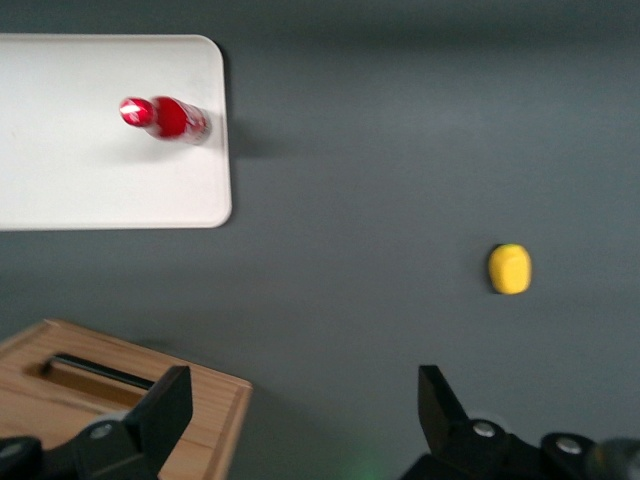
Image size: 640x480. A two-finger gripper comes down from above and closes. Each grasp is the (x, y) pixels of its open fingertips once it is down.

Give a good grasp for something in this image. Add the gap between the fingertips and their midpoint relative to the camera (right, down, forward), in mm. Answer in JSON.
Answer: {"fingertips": [[497, 239], [500, 294]], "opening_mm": 90, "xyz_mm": [273, 42, 600]}

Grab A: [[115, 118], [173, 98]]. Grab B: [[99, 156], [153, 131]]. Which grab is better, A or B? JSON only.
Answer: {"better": "A", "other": "finger_hits_object"}

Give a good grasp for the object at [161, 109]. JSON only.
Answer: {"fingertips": [[132, 134], [162, 94]]}

